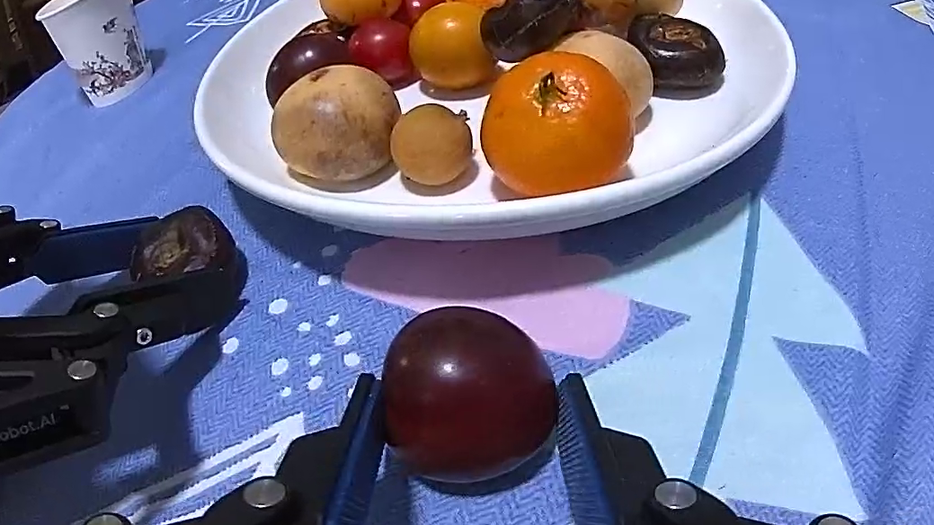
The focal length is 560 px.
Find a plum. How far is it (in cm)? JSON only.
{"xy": [470, 411], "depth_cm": 10.9}
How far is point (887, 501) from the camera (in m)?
0.10
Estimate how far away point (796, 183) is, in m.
0.18
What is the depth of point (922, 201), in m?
0.17
